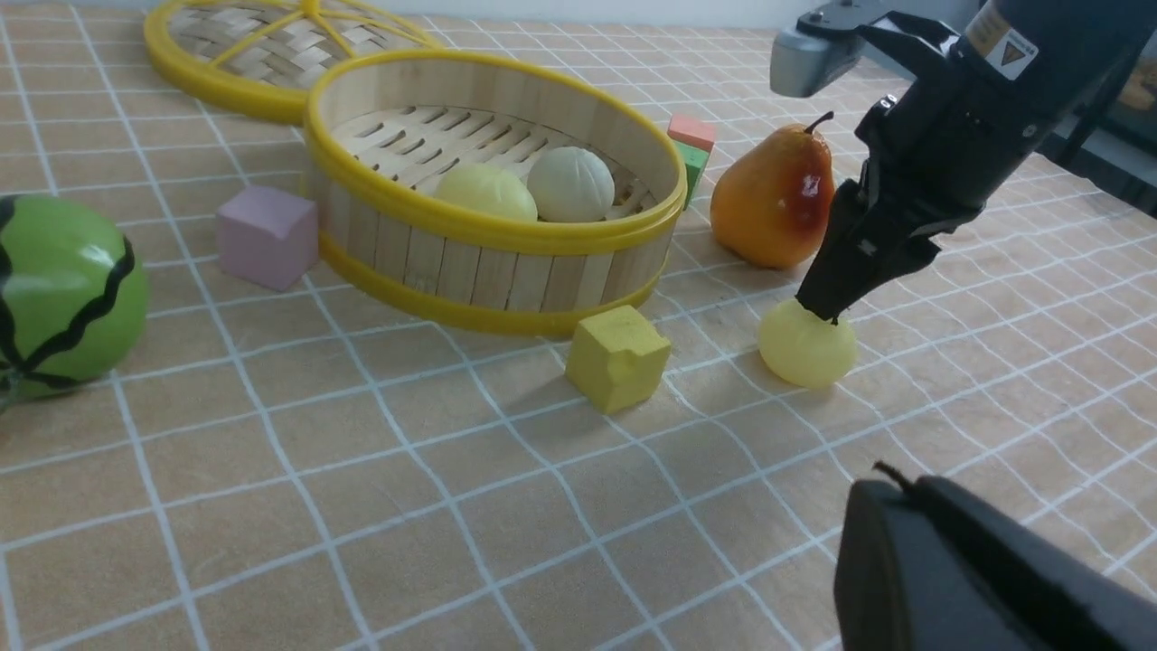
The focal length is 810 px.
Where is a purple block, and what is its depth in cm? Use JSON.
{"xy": [267, 220], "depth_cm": 39.5}
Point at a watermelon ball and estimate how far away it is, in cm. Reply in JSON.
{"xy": [74, 283], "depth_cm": 29.1}
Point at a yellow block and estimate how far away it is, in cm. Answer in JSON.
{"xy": [620, 351], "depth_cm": 38.7}
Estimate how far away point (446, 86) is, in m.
0.563
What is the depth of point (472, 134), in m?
0.554
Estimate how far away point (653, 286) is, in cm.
49.6
